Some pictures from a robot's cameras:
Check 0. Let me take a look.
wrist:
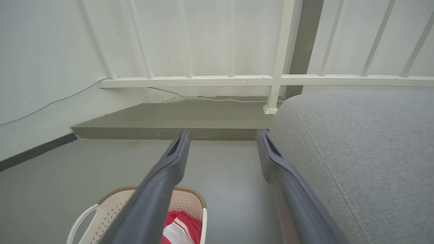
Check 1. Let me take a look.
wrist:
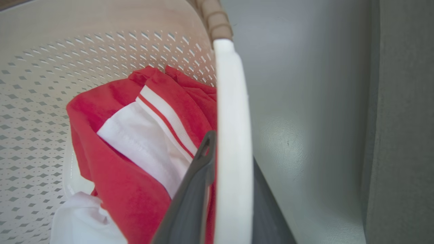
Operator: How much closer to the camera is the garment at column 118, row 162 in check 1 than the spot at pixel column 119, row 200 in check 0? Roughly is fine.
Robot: 12 inches
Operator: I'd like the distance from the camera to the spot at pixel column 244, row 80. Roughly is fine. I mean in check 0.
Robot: about 29 inches
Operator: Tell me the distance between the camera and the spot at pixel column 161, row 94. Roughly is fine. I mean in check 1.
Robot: about 6 inches
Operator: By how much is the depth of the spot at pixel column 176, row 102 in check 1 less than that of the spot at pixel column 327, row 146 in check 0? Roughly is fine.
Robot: 5 inches
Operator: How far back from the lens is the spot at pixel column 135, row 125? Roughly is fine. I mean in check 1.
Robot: about 6 inches
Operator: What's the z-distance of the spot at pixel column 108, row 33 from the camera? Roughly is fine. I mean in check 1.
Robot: about 7 inches
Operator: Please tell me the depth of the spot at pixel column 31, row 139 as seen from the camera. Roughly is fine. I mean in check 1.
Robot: about 8 inches
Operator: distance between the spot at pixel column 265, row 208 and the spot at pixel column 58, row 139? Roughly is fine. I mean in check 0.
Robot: about 39 inches
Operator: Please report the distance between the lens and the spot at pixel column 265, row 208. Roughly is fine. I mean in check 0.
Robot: about 20 inches
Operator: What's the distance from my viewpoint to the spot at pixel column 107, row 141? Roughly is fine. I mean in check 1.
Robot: about 6 inches
